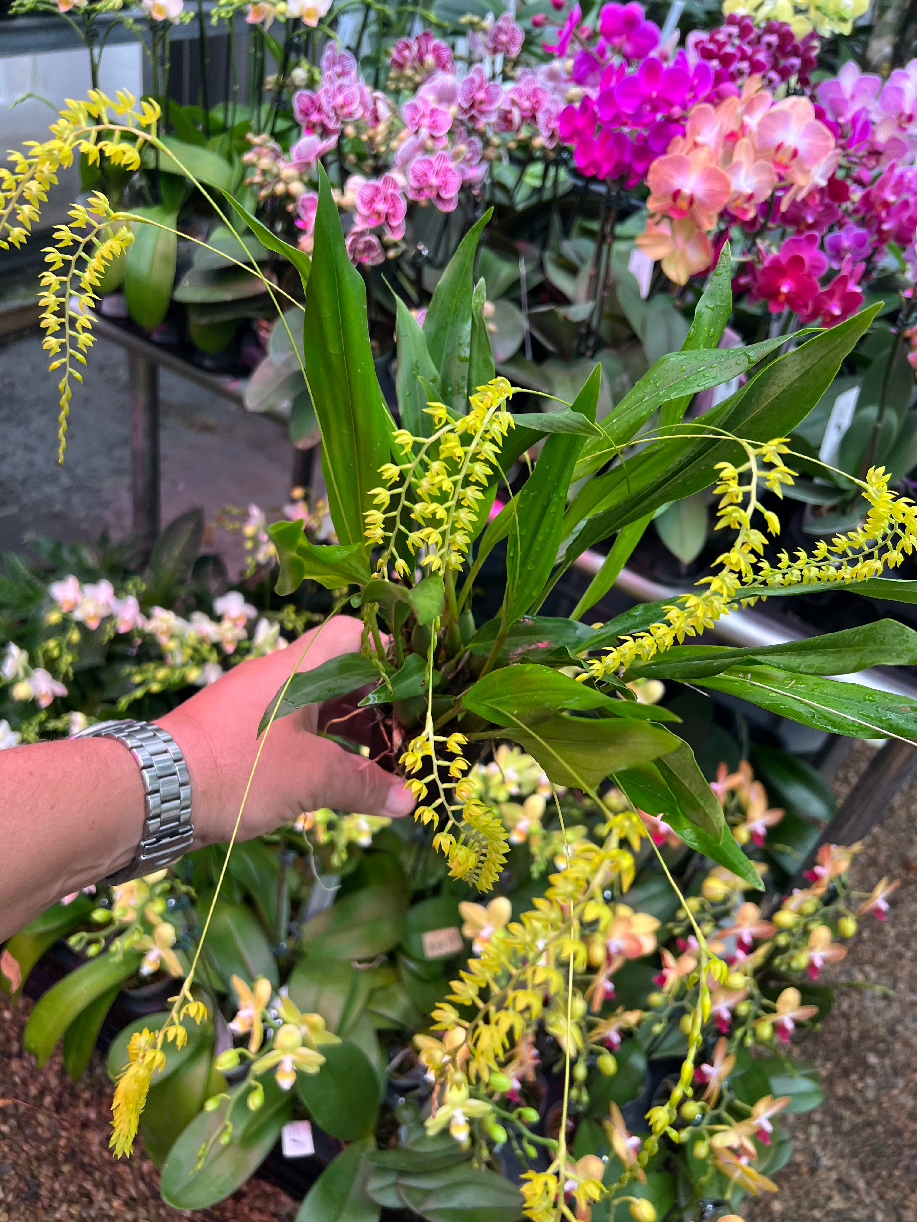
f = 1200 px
The glossy green leaf at pixel (x=344, y=375) appears at a camera distance of 20.2 inches.
The picture puts the silver wristwatch at a depth of 23.1 inches.
The distance from the camera to the surface at (x=230, y=948) is 31.5 inches.
